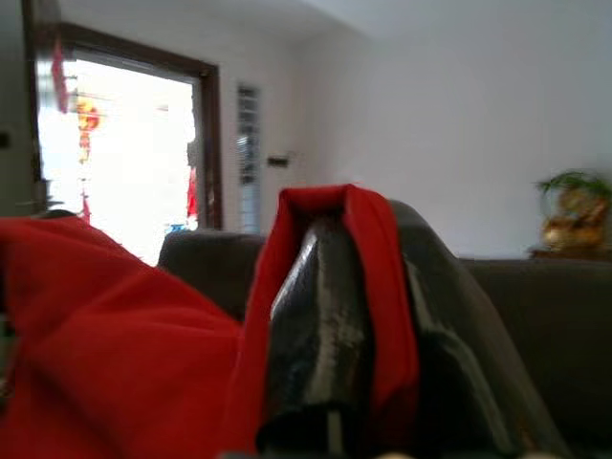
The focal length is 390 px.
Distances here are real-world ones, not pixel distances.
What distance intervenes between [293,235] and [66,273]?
85 mm

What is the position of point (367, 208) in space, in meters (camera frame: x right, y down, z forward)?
(0.011, -0.003, 0.069)

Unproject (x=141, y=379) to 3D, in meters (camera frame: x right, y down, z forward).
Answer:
(-0.040, 0.038, 0.096)

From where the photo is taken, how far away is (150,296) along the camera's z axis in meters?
0.12

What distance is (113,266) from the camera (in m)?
0.13

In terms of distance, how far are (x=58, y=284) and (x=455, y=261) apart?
0.12 meters

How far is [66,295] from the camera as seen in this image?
0.390ft

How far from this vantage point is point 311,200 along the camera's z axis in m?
0.08

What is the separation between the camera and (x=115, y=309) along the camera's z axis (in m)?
0.12

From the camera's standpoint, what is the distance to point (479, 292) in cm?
6.2

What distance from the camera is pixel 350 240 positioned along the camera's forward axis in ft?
0.22

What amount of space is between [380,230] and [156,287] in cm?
9.0

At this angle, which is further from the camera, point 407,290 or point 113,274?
point 113,274

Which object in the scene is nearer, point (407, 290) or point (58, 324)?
point (407, 290)

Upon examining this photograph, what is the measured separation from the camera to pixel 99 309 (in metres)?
0.12

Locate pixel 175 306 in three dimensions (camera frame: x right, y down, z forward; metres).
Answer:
(-0.041, 0.026, 0.122)

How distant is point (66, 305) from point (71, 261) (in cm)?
1.5

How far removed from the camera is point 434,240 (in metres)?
0.07

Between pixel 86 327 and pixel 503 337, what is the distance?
0.11 metres
